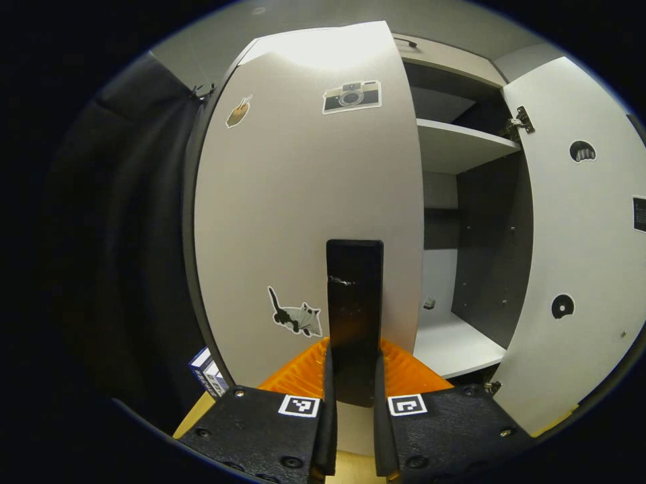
Input: How far into the scene is the surface at 340,219, counting from the camera?
A. 0.048 m
B. 0.029 m
C. 0.080 m
D. 0.133 m
Output: D
Input: Looking at this photo, what's the depth of the surface at 337,334?
A. 0.377 m
B. 0.195 m
C. 0.101 m
D. 0.052 m
Output: C
Input: depth from camera for the surface at 389,150
A. 0.123 m
B. 0.062 m
C. 0.244 m
D. 0.486 m
Output: A
